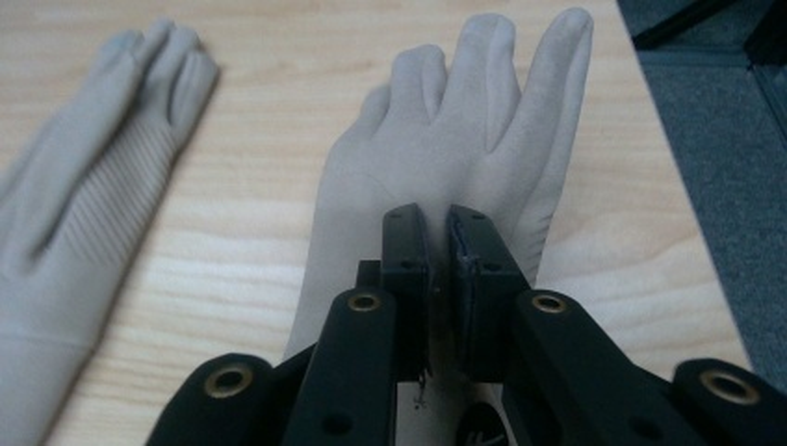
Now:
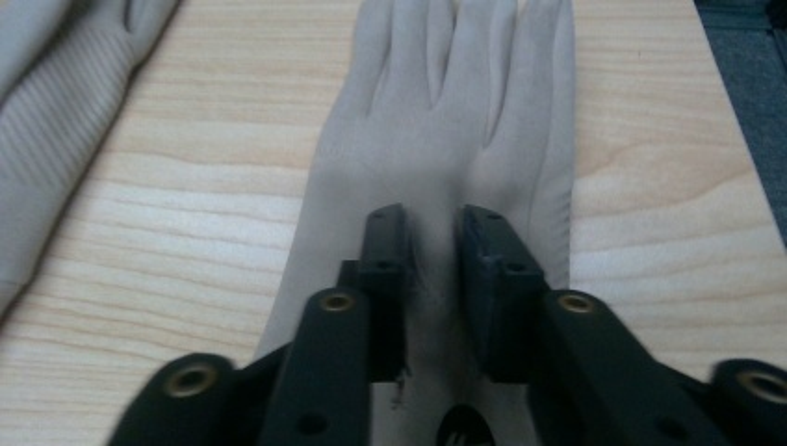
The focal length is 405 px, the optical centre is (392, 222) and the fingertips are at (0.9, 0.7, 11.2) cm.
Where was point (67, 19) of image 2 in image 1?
[124, 119]
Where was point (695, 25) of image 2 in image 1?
[647, 103]
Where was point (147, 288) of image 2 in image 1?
[193, 349]
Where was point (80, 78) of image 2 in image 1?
[133, 168]
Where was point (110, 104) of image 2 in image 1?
[156, 188]
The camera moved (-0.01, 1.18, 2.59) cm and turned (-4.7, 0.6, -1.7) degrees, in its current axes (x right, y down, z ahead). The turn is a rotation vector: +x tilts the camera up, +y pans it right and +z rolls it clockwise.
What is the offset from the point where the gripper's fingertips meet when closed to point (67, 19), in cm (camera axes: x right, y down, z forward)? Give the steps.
In image 1: (124, 119)
Lens distortion: small
Corrected for the turn = (124, 119) rotated by (4.7, -0.6, 1.7) degrees = (115, 74)
Shift in y = 74 - 19 = 55 px
Pixels from centre = 74 - 222 = -148 px
Depth = (focal length * move down - pixels from centre * move ahead) / shift = (405 * 1.18 - (-148) * 2.59) / 55 = (477.9 - (-383.32)) / 55 = 861.22 / 55 = 15.7 cm
Right of the camera = (x - centre x) * depth / focal length = (67 - 392) * 15.7 / 405 = -12.6 cm
Down from the camera = (y - centre y) * depth / focal length = (19 - 222) * 15.7 / 405 = -7.9 cm
From the fingertips = (right, down, depth) - fingertips = (-12.6, -7.9, 15.7) - (0.9, 0.7, 11.2) = (-13.5, -8.6, 4.5) cm
Between the fingers? no
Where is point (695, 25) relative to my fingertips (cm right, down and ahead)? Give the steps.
In image 1: (647, 103)
Lens distortion: small
Corrected for the turn = (647, 103) rotated by (4.7, -0.6, 1.7) degrees = (652, 75)
Shift in y = 75 - 25 = 50 px
Pixels from centre = 75 - 222 = -147 px
Depth = (focal length * move down - pixels from centre * move ahead) / shift = (405 * 1.18 - (-147) * 2.59) / 50 = (477.9 - (-380.73)) / 50 = 858.63 / 50 = 17.2 cm
Right of the camera: about 13.0 cm
Down from the camera: about -8.5 cm
From the fingertips = (right, down, depth) - fingertips = (13.0, -8.5, 17.2) - (0.9, 0.7, 11.2) = (12.1, -9.2, 6.0) cm
Between the fingers? no
